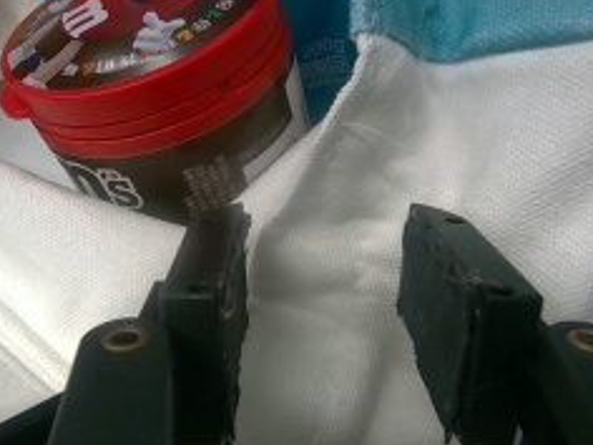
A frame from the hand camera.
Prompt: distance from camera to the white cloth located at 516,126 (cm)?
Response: approximately 9.7 centimetres

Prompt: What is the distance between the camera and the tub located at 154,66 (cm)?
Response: approximately 10.3 centimetres

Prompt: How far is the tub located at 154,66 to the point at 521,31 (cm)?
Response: approximately 7.0 centimetres

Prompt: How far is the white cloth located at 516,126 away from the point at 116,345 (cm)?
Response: approximately 7.5 centimetres

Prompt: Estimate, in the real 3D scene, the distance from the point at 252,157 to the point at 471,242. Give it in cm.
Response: approximately 4.2 centimetres

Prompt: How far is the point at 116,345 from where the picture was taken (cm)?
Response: approximately 6.9 centimetres

